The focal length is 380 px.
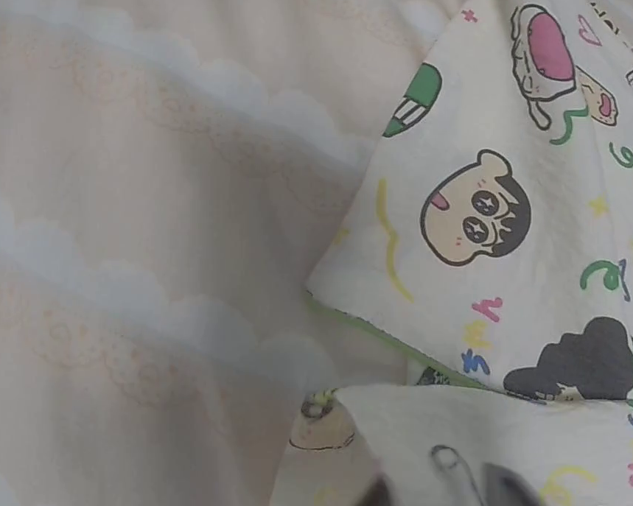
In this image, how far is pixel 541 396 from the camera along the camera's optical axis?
0.112 metres

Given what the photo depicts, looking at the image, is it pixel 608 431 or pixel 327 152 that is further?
pixel 327 152

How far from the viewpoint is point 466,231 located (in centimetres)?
12.9

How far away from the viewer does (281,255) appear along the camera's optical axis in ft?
0.414

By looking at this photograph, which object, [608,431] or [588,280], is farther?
[588,280]

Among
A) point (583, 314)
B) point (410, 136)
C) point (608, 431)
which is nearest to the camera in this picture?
point (608, 431)

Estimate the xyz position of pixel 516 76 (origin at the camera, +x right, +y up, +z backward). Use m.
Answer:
(0.081, 0.078, -0.140)

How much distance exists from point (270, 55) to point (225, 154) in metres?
0.044

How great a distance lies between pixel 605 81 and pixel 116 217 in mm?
235

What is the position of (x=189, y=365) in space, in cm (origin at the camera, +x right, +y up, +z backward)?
(-3.9, -3.3, -11.5)

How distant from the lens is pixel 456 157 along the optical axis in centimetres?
13.5

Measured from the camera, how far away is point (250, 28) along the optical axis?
143 mm

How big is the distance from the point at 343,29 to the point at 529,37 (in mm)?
77

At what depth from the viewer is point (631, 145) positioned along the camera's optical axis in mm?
151

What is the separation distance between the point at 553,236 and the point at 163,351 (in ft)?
0.451

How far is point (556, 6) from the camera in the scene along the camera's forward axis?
15.5cm

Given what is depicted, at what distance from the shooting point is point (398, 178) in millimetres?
134

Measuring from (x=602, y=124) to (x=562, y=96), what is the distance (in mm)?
57

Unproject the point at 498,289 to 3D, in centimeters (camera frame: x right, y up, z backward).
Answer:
(6.2, -1.3, -12.2)

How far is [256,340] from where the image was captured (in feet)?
0.391

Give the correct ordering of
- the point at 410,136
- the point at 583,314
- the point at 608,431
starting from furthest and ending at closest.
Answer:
1. the point at 410,136
2. the point at 583,314
3. the point at 608,431

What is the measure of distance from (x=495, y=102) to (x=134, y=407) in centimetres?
16.9
